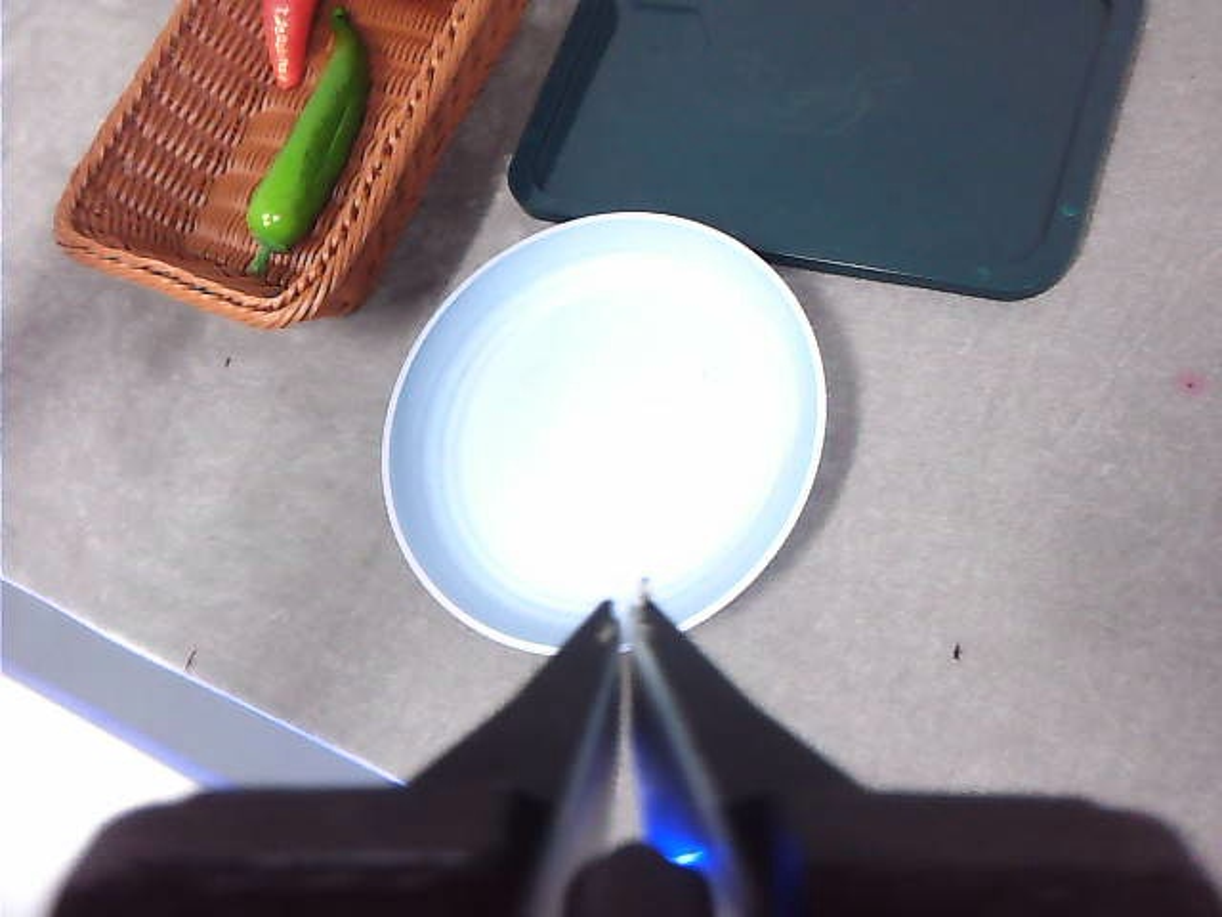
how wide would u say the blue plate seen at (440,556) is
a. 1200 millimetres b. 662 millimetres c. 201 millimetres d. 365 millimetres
c. 201 millimetres
